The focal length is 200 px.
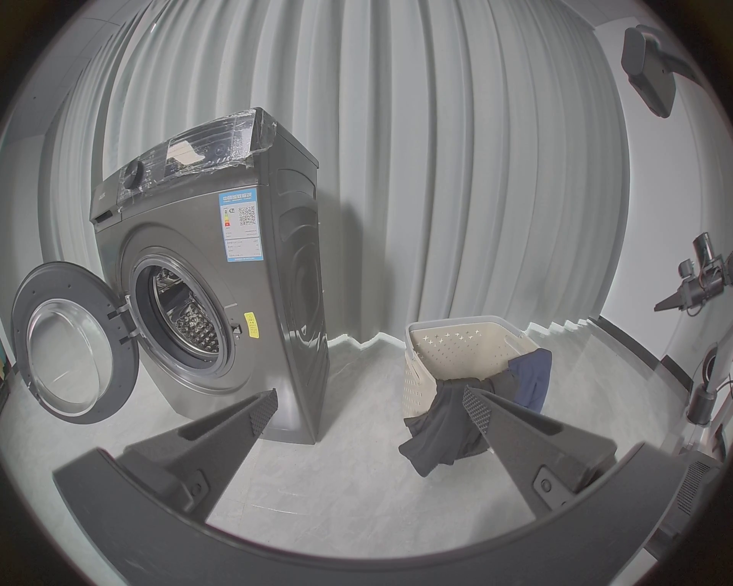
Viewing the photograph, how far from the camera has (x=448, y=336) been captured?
2.035ft

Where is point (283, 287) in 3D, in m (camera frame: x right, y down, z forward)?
(-0.152, -0.009, 0.345)

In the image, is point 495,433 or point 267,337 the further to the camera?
point 267,337

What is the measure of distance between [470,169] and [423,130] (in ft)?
0.858

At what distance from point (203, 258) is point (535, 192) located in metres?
1.267

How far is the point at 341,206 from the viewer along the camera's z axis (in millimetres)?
816

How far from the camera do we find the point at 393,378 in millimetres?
827

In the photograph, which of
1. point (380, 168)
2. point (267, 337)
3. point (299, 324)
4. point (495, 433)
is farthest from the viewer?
point (380, 168)

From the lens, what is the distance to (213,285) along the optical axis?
1.013ft

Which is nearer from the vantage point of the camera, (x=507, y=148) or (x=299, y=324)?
(x=299, y=324)

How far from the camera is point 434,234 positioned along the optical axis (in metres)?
0.869

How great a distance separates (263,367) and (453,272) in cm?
83.4

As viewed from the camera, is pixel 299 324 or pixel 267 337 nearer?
pixel 267 337

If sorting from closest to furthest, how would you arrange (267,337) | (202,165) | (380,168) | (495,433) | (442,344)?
1. (495,433)
2. (202,165)
3. (267,337)
4. (442,344)
5. (380,168)

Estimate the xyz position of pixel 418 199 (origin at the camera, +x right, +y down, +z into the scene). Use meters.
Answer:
(0.213, -0.379, 0.747)

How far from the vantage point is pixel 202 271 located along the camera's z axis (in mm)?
298

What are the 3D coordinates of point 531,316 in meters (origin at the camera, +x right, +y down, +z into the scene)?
(1.035, 0.150, 1.017)

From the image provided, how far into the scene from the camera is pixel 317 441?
54.7cm

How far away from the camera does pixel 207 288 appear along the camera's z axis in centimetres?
31.4

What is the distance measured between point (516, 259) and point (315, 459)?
4.021ft

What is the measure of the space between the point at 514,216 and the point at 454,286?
48.3 centimetres

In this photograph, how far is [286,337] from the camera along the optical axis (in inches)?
14.21

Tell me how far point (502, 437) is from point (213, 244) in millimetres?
399
